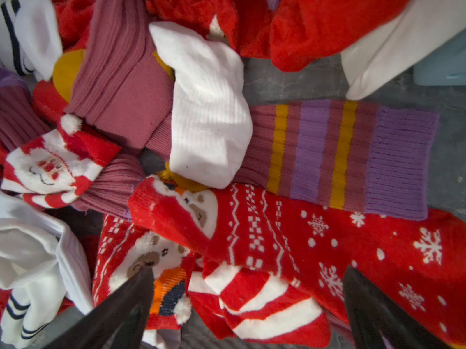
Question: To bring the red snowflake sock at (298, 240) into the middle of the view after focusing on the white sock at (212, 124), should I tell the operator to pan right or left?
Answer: right

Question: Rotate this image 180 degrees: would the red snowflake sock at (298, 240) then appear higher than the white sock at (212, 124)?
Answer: yes

